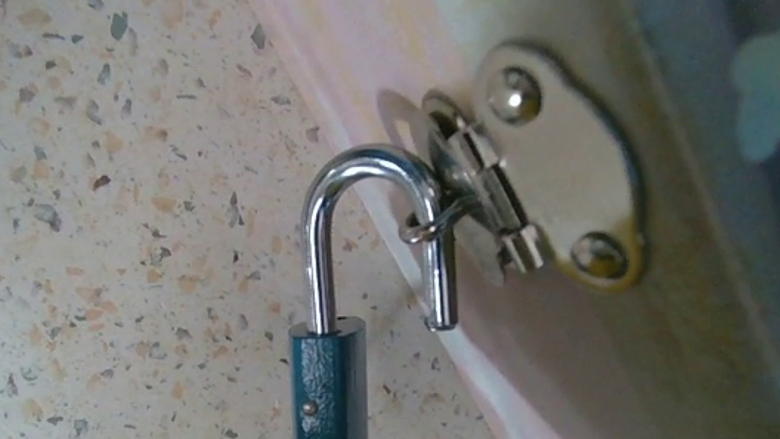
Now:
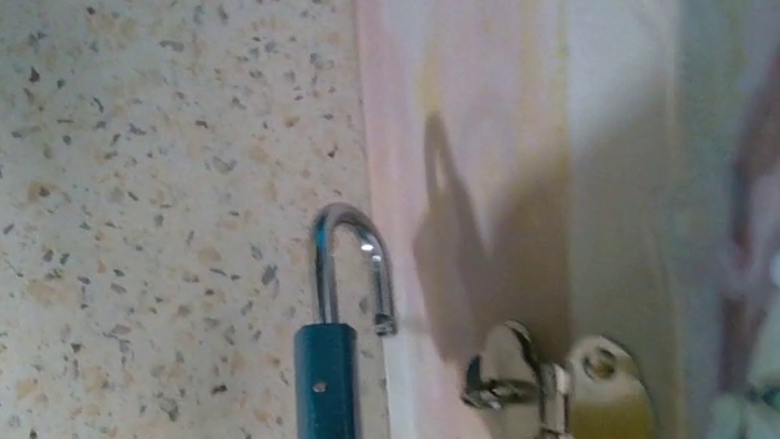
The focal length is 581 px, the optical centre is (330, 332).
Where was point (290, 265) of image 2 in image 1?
[143, 7]
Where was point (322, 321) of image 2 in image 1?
moved
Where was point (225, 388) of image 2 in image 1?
[107, 179]
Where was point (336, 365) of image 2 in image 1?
moved
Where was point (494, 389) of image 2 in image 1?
moved
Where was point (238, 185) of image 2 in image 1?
out of view
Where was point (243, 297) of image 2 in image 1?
[95, 62]
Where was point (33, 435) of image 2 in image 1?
out of view
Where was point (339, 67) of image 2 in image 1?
out of view
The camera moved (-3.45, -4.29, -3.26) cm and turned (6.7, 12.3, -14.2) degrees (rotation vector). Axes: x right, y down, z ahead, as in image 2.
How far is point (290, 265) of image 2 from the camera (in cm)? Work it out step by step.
In image 1: (143, 7)
Lens distortion: small
With the camera's turn undone = (143, 7) rotated by (-6.7, -12.3, 14.2) degrees = (94, 18)
Shift in y = 18 - 265 = -247 px
Pixels from centre = 18 - 332 = -314 px
Depth = (focal length * move down - pixels from centre * move ahead) / shift = (581 * (-4.29) - (-314) * (-3.26)) / (-247) = (-2492.49 - 1023.64) / (-247) = -3516.13 / (-247) = 14.2 cm
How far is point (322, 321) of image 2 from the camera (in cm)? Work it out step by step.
In image 1: it moved, so can't triangulate
Estimated depth ~ 9.2 cm
